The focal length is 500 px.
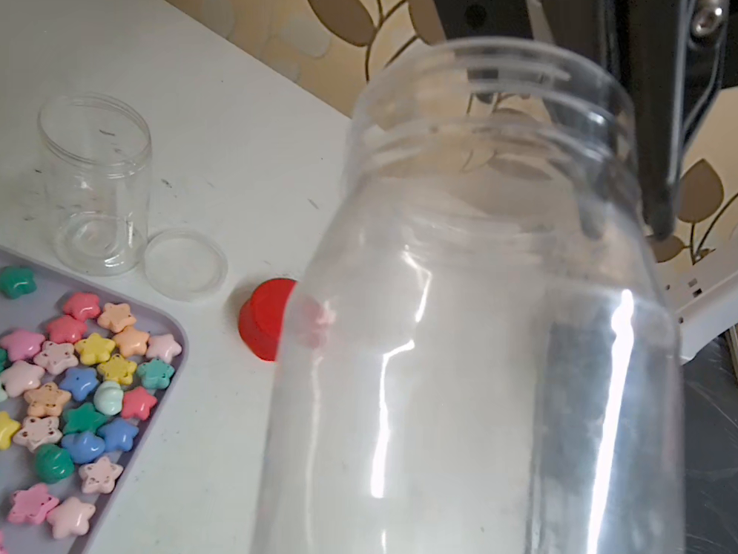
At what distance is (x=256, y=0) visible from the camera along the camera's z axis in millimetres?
713

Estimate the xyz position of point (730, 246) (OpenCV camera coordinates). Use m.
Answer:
(0.316, -0.025, 0.388)

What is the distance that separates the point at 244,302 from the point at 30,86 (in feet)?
0.885

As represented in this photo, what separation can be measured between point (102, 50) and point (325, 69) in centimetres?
26.4

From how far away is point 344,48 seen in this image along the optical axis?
0.711m

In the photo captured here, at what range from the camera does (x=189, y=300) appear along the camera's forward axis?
0.462 m

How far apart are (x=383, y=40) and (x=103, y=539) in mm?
595

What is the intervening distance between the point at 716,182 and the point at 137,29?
2.460ft

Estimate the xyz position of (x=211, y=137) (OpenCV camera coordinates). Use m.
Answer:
(-0.157, -0.134, 0.581)

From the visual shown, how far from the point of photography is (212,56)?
655 mm

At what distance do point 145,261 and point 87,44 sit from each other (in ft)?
0.838

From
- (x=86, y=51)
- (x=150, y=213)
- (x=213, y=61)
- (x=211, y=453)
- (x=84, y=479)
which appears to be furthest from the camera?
(x=213, y=61)

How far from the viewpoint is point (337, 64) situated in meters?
0.731

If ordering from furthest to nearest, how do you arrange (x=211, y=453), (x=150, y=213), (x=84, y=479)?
(x=150, y=213), (x=211, y=453), (x=84, y=479)

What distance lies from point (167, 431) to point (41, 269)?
14.9cm

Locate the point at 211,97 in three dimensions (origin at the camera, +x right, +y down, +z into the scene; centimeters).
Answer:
(-16.6, -18.2, 61.4)

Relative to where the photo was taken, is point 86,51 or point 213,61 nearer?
point 86,51

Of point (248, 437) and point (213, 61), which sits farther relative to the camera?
point (213, 61)

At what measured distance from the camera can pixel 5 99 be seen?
0.515 metres

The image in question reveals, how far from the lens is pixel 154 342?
417 mm

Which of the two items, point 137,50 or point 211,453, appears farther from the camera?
point 137,50

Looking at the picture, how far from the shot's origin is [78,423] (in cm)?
36.5

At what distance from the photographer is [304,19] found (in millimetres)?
708
